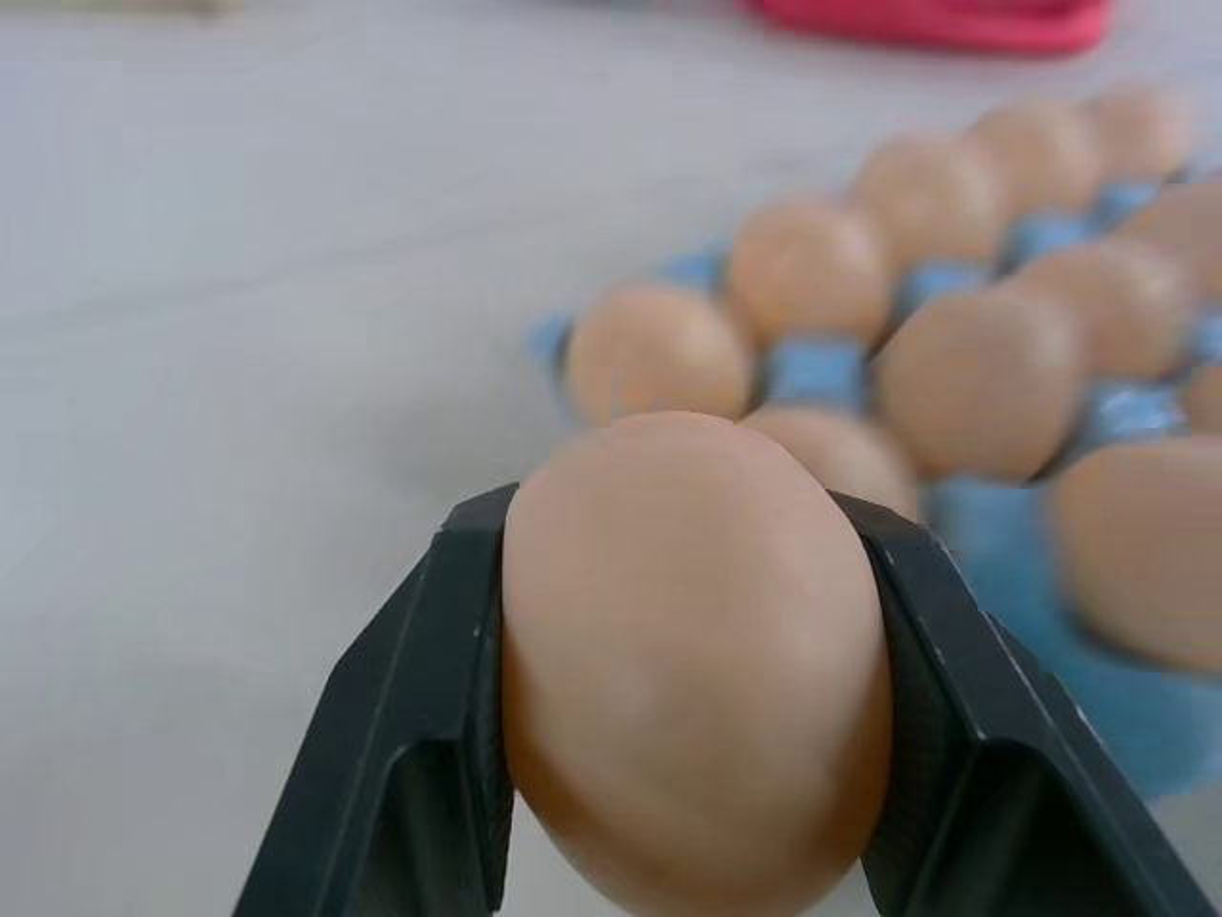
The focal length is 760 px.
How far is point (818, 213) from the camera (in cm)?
16.7
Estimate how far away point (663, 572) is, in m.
0.066
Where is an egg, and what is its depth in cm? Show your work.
Pixel: (697, 679)
Endpoints: (505, 664), (886, 664)
Apparent span = 886 − 505 = 381 px
Physical span ≈ 3.4 cm
Depth = focal length × physical span / apparent span = 760 × 3.4 / 381 = 6.8 cm
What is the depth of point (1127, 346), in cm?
15.4
